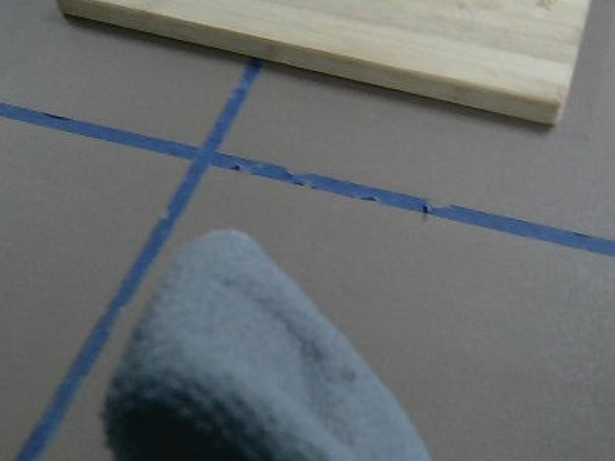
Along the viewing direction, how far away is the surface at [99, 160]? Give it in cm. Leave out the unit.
39.8
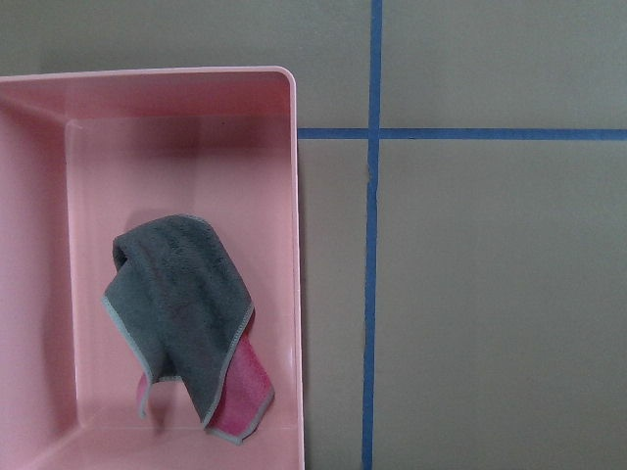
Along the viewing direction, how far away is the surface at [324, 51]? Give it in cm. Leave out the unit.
42.7
